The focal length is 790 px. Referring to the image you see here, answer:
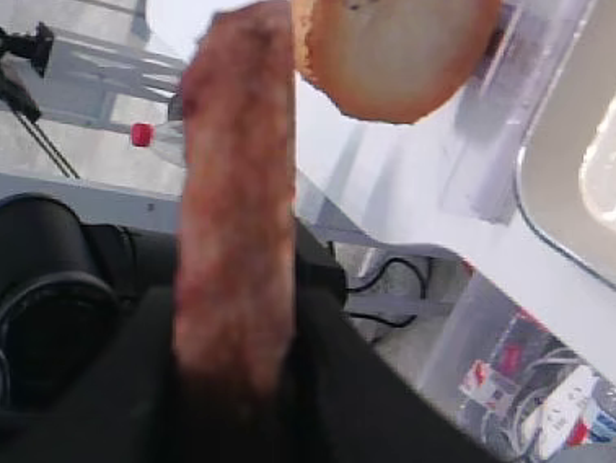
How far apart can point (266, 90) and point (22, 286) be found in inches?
11.80

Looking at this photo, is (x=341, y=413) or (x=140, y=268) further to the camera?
(x=140, y=268)

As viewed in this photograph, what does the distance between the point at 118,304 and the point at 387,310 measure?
885 mm

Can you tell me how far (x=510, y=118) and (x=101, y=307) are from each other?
204mm

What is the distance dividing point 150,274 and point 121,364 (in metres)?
0.319

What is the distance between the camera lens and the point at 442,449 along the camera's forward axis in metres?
0.078

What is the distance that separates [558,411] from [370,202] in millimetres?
592

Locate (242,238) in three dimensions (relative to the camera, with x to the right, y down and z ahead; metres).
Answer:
(-0.007, 0.001, 0.090)

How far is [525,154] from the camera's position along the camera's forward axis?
0.302 m

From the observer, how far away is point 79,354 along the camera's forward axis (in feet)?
1.239

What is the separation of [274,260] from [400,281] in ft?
3.860

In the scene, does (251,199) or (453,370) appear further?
(453,370)

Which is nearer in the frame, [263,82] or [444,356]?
[263,82]

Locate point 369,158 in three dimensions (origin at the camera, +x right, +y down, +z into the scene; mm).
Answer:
(32, -38, 421)

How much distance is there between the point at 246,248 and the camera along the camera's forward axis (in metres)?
0.090

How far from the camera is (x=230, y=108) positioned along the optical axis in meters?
0.093

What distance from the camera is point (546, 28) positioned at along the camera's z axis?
32.8cm

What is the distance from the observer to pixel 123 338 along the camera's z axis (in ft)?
0.326

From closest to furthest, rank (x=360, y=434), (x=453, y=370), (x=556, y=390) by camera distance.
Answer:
1. (x=360, y=434)
2. (x=556, y=390)
3. (x=453, y=370)

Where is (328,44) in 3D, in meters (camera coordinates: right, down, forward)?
(0.008, -0.072, 0.307)

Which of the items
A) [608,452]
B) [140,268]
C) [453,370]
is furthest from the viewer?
[453,370]

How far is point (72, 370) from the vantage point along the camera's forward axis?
379mm

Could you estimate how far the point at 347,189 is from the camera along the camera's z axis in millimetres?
433
